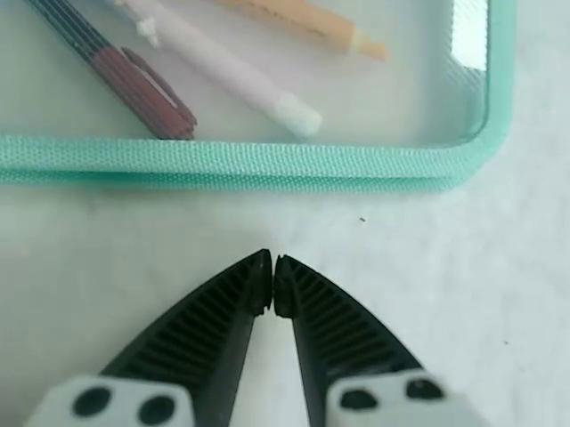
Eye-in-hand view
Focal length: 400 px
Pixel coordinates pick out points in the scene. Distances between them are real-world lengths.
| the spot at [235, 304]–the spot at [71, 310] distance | 3.1 inches |
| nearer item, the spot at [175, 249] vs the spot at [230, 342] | The spot at [230, 342] |
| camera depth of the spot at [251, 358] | 6.1 inches |
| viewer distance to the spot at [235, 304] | 4.4 inches |
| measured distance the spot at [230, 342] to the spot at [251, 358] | 2.4 inches |
